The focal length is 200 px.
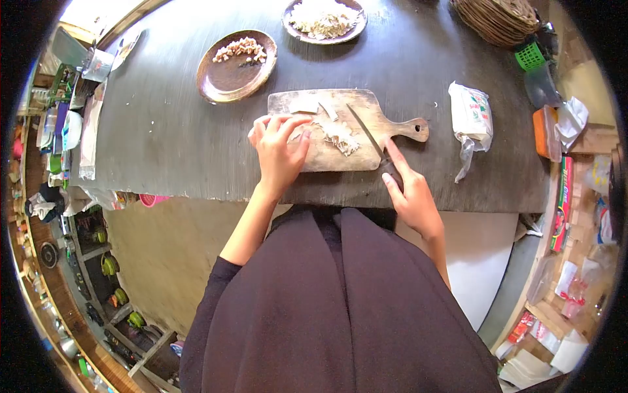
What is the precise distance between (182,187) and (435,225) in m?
0.526

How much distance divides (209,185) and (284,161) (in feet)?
0.692

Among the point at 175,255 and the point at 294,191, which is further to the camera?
the point at 175,255

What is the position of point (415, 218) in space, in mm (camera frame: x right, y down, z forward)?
(146, 35, 275)

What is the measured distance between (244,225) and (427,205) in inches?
11.73

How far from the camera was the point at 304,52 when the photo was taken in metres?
0.358

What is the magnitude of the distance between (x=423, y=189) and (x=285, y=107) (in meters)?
0.284

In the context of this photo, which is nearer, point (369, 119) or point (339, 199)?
point (369, 119)

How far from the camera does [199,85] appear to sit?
1.157 feet

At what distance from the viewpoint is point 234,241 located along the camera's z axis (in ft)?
1.089

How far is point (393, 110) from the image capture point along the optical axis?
1.200 ft

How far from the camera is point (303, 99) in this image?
356 mm

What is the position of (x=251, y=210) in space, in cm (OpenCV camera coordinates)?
(-11.2, 2.8, 33.1)

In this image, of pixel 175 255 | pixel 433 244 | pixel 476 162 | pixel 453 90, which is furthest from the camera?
pixel 175 255

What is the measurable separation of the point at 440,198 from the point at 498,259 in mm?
579

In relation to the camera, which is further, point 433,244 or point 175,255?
point 175,255

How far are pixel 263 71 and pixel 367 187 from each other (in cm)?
31.7

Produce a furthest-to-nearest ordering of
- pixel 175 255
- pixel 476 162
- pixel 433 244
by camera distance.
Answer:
1. pixel 175 255
2. pixel 476 162
3. pixel 433 244

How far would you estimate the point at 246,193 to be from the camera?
0.404 m

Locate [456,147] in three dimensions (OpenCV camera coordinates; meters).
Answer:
(0.310, -0.104, 0.364)

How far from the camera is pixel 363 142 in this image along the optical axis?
361mm

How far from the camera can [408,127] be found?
352 mm

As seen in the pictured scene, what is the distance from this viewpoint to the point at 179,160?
0.397 metres
